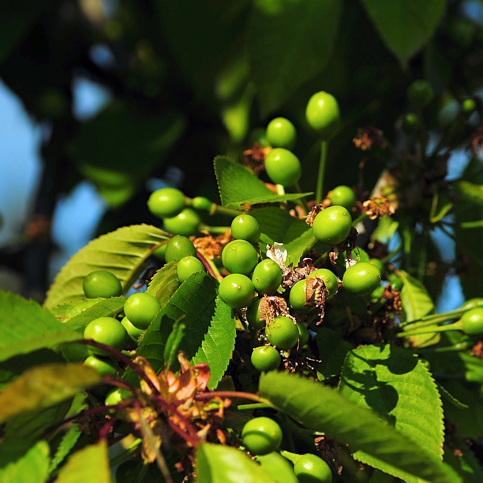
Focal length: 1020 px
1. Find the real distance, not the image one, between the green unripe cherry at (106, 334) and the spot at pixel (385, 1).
5 inches
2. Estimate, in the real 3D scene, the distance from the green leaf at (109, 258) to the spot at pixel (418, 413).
4 inches
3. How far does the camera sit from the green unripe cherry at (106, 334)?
9 inches
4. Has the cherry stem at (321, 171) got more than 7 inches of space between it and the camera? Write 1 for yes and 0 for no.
1
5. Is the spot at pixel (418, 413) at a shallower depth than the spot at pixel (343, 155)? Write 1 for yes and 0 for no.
1
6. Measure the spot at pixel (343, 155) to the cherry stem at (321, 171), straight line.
3 inches
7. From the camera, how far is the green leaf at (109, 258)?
11 inches
